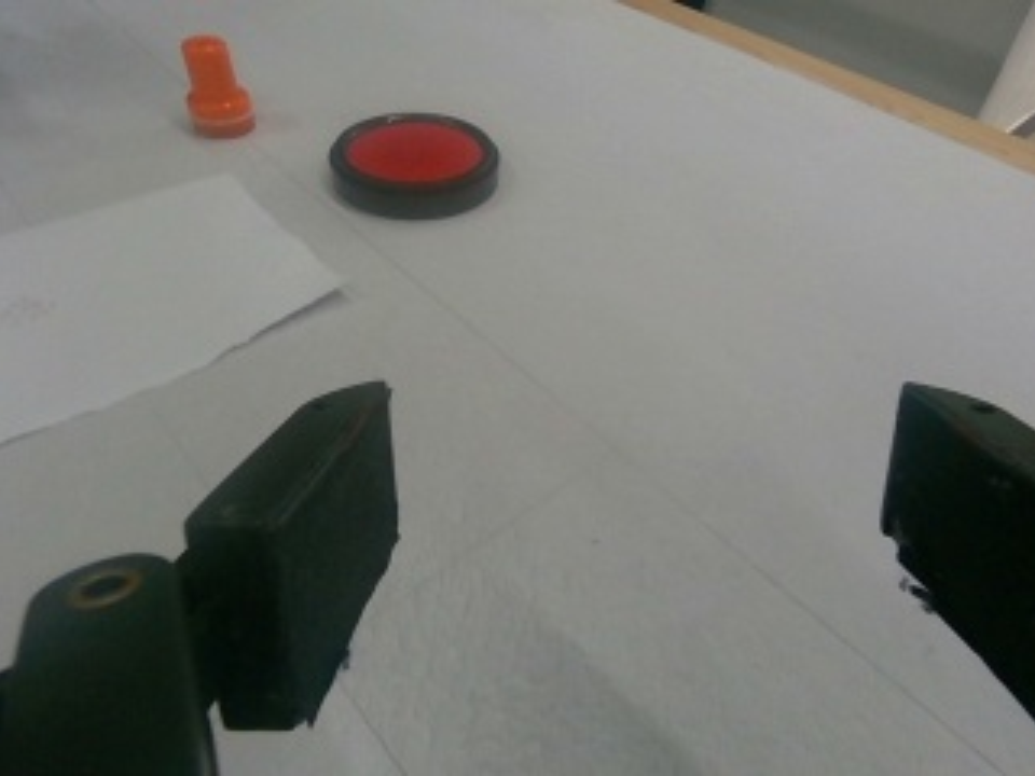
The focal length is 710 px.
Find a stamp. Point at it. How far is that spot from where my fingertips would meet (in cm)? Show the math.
Where the fingertips would meet: pixel (633, 428), depth ~ 11.2 cm
Stamp: pixel (215, 85), depth ~ 29.7 cm
Forward = object depth - fingertip depth = 29.7 - 11.2 = 18.5 cm
Right of the fingertips ~ -16.3 cm
Down from the fingertips ~ -13.5 cm
Total distance = sqrt(forward**2 + right**2 + down**2) = sqrt(18.5**2 + (-16.3)**2 + (-13.5)**2) = 28.1 cm
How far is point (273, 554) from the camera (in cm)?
6.4
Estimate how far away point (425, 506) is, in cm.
18.0
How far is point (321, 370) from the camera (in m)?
0.211
